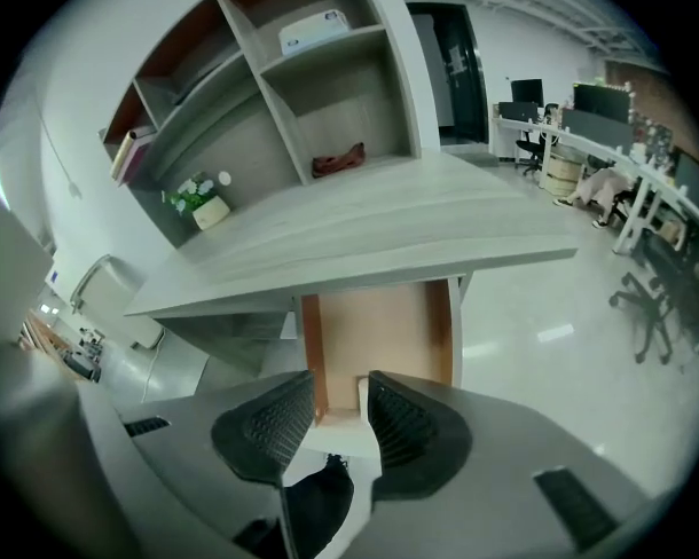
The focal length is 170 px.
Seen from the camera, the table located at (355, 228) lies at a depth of 156 mm.
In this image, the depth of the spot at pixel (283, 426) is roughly 70 mm.
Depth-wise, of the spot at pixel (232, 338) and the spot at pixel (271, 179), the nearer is the spot at pixel (271, 179).
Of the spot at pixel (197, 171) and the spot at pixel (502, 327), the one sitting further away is the spot at pixel (502, 327).
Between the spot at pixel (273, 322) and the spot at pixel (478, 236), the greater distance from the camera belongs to the spot at pixel (273, 322).
